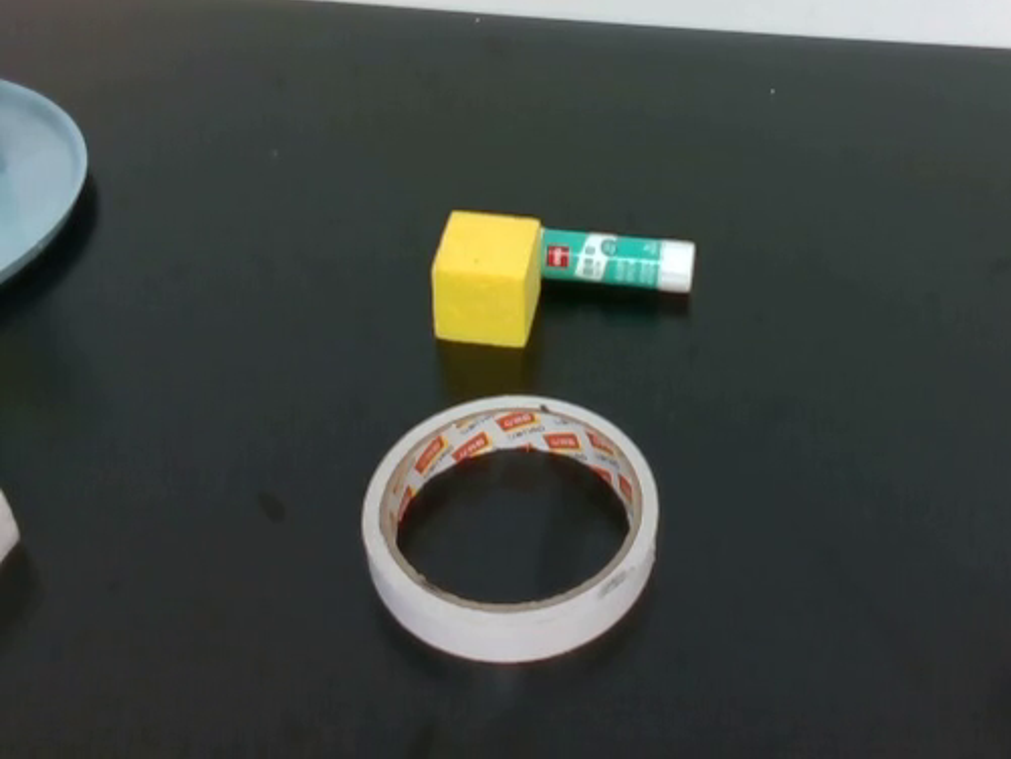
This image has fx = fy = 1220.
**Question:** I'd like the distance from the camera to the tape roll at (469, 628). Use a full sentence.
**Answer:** The depth at the tape roll at (469, 628) is 38 cm.

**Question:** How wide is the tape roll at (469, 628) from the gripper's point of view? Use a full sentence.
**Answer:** The real width of the tape roll at (469, 628) is roughly 10 cm.

